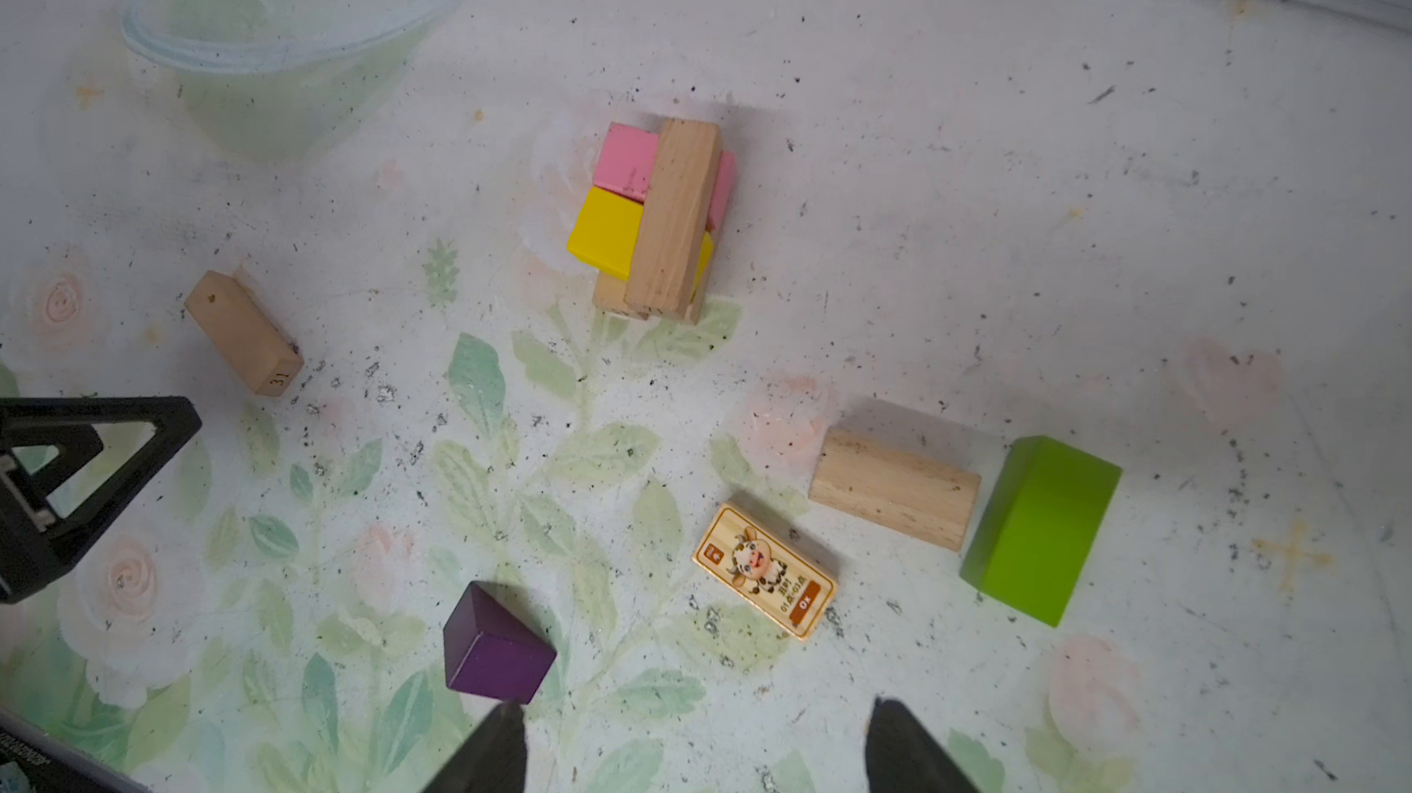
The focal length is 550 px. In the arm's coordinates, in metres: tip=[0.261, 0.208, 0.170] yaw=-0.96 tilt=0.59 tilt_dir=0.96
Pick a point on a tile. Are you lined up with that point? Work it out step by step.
Tile: pixel (763, 571)
Where the gripper would land: (768, 573)
Gap right in the picture ~ -0.002 m
Gap up in the picture ~ 0.000 m
Picture right, in the arm's axes = (cos(yaw), sin(yaw)) = (cos(-0.96), sin(-0.96)) = (0.574, -0.819)
Picture up, in the arm's axes = (-sin(yaw), cos(yaw)) = (0.819, 0.574)
Move = gap right * picture right + gap up * picture up = -0.002 * (0.574, -0.819) + 0.000 * (0.819, 0.574) = (-0.001, 0.002) m
Goal = tip + move = (0.261, 0.208) + (-0.001, 0.002) = (0.260, 0.210) m
Distance to move = sqrt((-0.001)**2 + 0.002**2) = 0.002 m
Lined up (within 0.02 m)? 0.002 < 0.02, so yes
